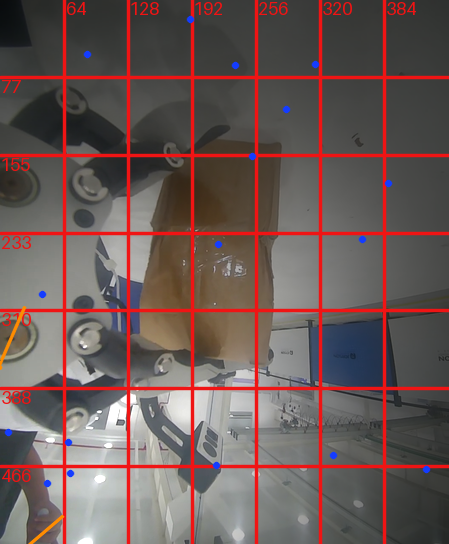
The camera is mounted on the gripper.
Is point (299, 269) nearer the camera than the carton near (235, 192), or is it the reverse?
the carton near (235, 192)

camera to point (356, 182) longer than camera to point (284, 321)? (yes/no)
no

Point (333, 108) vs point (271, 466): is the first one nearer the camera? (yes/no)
yes

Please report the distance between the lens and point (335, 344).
around 3.319 m

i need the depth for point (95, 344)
around 0.061 m

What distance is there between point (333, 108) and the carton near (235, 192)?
around 0.079 m

